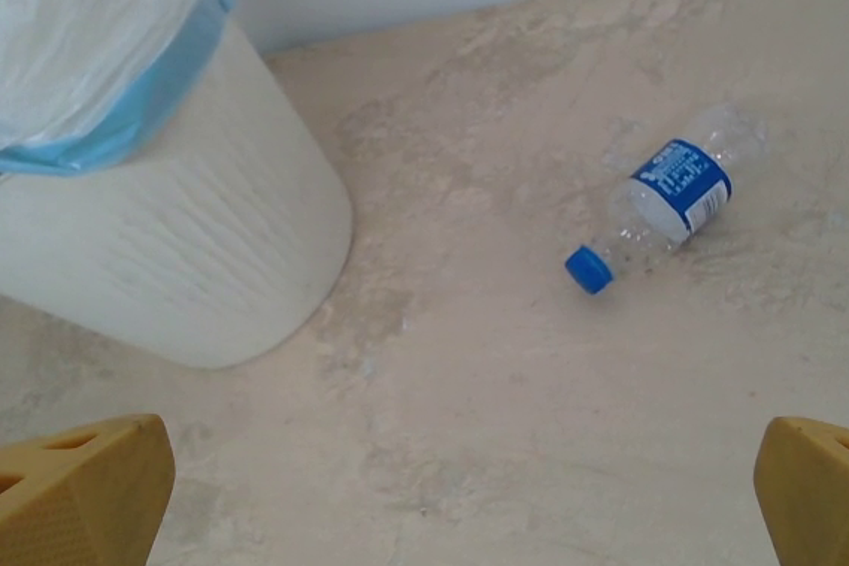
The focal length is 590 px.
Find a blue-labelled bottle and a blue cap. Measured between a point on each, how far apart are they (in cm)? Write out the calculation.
Blue-labelled bottle: pixel (676, 191), depth ~ 37.3 cm
Blue cap: pixel (590, 272), depth ~ 38.5 cm
Difference across the image ~ 7.4 cm
Depth difference = 38.5 - 37.3 = 1.2 cm
Total distance = sqrt(difference across the image**2 + depth difference**2) = sqrt(7.4**2 + 1.2**2) = 7.5 cm
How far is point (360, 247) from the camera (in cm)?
50.5
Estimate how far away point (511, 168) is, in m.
0.498
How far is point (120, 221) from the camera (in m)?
0.319
